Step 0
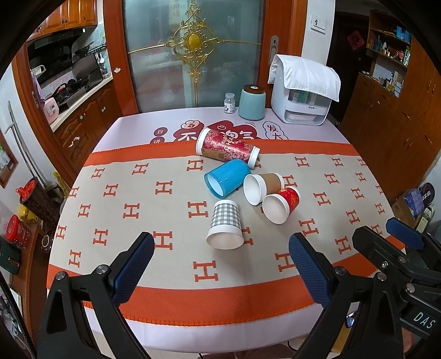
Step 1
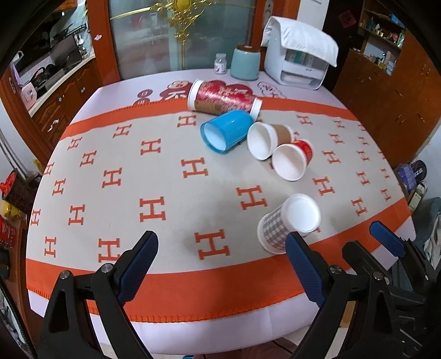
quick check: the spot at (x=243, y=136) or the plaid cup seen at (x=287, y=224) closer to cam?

The plaid cup seen at (x=287, y=224)

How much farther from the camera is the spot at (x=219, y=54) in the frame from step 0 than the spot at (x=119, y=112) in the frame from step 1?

0.177 meters

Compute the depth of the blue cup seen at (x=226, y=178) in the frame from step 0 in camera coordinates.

About 0.396 meters

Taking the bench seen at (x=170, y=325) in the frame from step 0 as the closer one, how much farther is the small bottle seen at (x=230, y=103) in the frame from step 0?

About 0.445 meters

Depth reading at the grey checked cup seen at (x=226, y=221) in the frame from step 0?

About 0.317 meters

